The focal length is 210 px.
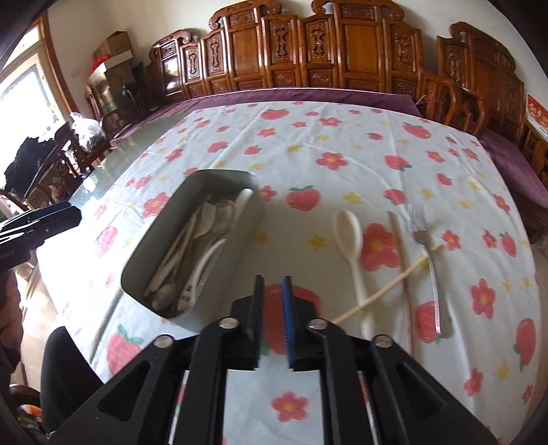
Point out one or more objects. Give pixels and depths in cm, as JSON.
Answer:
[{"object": "metal fork", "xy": [425, 240], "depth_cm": 22.8}, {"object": "strawberry cloth", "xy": [343, 137], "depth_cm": 39.9}, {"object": "cream spoon", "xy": [349, 233], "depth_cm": 25.2}, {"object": "pale chopstick", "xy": [384, 288], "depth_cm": 20.7}, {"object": "metal tray", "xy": [219, 176], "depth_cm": 30.6}]

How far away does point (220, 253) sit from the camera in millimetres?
207

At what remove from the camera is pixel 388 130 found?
1.324 feet

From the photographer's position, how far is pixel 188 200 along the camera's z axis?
1.017ft

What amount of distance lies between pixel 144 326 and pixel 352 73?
4.410 feet

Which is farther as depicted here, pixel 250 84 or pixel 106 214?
pixel 250 84

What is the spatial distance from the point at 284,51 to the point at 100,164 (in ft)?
3.787

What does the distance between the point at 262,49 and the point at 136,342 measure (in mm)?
1469

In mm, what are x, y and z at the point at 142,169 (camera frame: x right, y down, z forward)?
(-354, -169, 480)

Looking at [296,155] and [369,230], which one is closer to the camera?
[369,230]

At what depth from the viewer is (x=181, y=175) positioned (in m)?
0.409

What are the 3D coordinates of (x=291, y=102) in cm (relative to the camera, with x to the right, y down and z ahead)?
(5.9, -40.2, 57.1)

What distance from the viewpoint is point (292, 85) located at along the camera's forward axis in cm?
105.5

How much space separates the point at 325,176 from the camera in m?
0.330

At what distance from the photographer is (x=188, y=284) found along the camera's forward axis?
9.56 inches

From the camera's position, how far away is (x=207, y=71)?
3.766ft

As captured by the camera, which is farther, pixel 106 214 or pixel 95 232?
pixel 106 214

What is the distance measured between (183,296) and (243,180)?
0.177 meters
